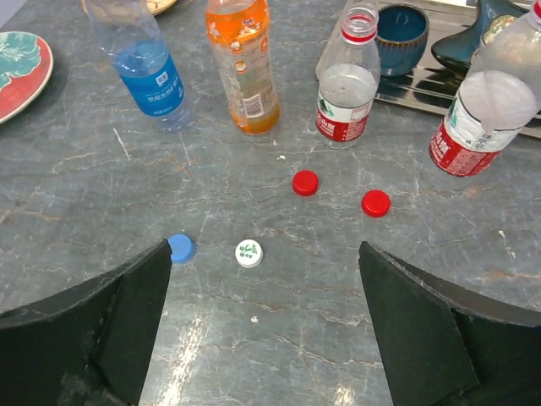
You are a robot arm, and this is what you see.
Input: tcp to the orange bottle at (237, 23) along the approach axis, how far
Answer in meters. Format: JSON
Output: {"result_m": 0.239}
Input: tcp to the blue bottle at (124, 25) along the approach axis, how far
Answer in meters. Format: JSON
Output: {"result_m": 0.265}
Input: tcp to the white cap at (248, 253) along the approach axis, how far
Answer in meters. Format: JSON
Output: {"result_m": 0.117}
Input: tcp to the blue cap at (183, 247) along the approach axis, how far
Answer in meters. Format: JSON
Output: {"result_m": 0.128}
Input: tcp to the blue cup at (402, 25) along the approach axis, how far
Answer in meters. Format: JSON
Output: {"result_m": 0.399}
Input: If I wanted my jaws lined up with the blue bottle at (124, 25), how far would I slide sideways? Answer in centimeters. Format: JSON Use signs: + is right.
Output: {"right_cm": -13.9}
